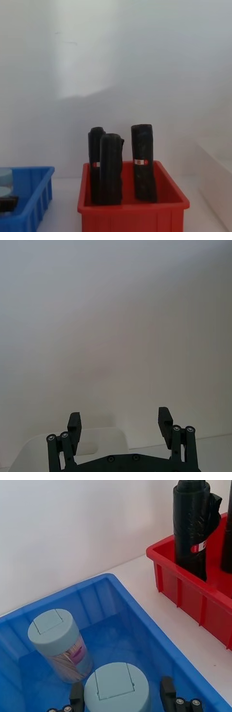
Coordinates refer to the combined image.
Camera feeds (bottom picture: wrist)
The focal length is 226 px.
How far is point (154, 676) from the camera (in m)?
0.253
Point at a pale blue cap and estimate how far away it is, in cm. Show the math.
Position in the image: (116, 700)
Endpoints: (85, 701), (149, 694)
Apparent size = √((149 − 85)² + (701 − 694)²) = 64 px
Physical size ≈ 4.7 cm
Depth = focal length × physical size ÷ apparent size = 226 × 4.7 ÷ 64 = 16.6 cm
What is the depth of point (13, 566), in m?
0.364
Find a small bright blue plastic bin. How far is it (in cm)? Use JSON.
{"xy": [101, 602], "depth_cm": 31.6}
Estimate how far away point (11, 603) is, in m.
0.398
